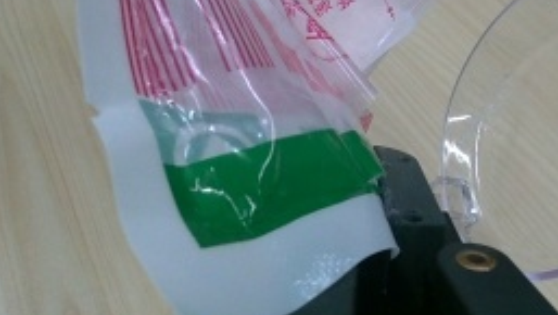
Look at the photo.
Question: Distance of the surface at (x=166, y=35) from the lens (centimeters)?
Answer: 7.6 cm.

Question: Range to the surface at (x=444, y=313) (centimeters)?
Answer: 6.7 cm.

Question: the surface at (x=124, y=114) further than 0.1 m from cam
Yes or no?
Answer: No.

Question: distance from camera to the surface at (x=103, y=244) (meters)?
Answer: 0.234 m.

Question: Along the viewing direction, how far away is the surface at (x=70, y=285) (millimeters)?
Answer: 220 mm.

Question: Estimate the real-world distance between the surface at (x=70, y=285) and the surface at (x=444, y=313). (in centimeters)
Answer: 19.5 cm.

